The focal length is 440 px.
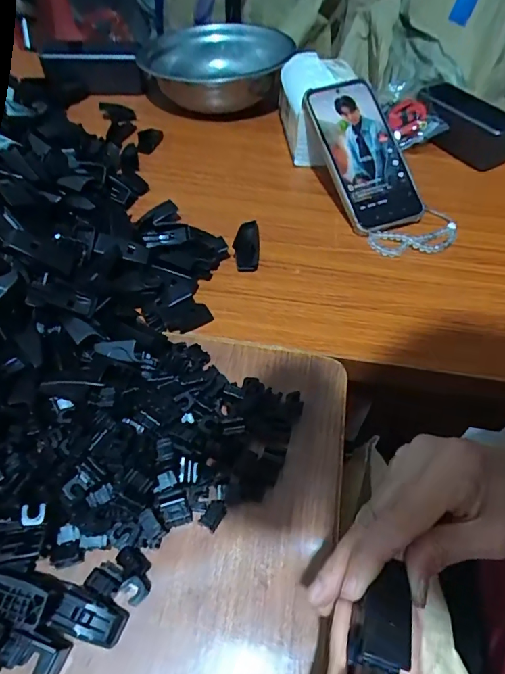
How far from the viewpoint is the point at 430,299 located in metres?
0.398

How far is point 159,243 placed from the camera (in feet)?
1.351

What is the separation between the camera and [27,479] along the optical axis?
254mm

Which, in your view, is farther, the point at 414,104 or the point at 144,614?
the point at 414,104

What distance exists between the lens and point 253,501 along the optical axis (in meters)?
0.286

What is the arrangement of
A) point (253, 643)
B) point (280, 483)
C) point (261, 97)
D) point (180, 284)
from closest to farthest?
1. point (253, 643)
2. point (280, 483)
3. point (180, 284)
4. point (261, 97)

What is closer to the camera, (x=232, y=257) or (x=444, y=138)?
(x=232, y=257)

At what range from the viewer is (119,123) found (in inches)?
22.09

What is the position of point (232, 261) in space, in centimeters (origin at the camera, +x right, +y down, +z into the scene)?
(-1.9, -7.3, 42.2)

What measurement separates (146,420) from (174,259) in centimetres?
15.3

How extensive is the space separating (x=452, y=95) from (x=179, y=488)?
0.556 metres

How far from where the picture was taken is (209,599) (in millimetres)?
249

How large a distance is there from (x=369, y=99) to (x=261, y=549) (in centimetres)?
46.1

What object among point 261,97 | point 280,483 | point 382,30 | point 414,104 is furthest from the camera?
point 382,30

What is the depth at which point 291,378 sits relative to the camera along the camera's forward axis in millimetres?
339

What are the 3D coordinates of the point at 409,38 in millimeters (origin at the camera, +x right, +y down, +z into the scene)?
(369, -701, 1031)

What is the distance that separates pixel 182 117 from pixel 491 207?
15.78 inches

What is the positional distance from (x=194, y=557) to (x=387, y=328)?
0.238 meters

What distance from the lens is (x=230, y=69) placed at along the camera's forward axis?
64.7 centimetres

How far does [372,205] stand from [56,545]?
1.316 ft

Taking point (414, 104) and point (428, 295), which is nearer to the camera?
point (428, 295)

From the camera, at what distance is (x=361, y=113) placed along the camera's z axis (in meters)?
0.471

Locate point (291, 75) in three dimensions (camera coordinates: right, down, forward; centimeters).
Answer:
(4.5, -30.0, 50.7)
